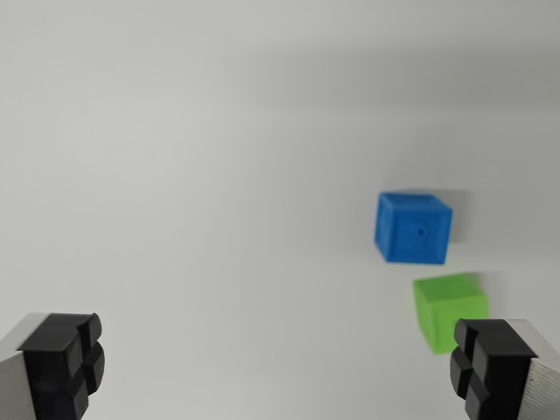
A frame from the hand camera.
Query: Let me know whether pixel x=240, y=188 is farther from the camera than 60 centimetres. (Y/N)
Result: N
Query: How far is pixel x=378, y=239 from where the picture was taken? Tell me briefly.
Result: 44.2 centimetres, roughly.
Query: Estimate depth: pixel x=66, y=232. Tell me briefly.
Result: About 46.0 centimetres.
